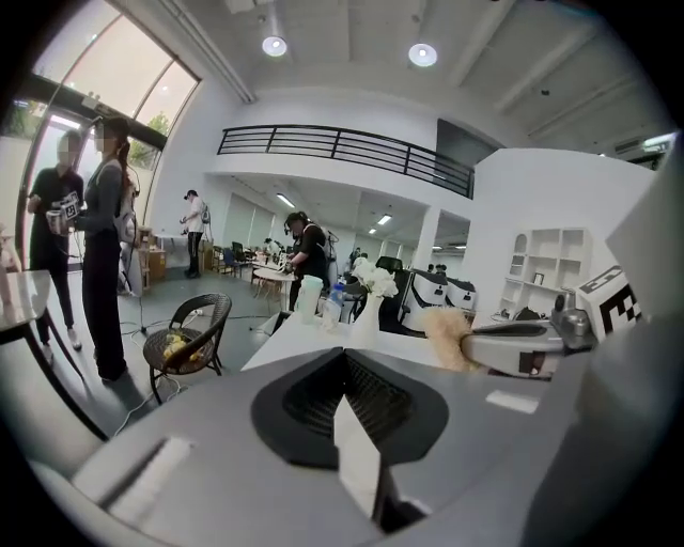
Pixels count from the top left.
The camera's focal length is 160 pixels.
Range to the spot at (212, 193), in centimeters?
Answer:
I'd estimate 345.2 cm.
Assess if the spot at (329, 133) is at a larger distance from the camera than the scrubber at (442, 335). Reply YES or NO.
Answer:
YES
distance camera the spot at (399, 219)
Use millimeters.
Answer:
It's roughly 4369 mm from the lens.
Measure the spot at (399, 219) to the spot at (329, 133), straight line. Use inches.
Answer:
~113.4 in
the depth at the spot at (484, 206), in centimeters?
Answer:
Depth: 241.0 cm.
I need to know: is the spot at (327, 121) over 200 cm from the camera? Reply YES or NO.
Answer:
YES
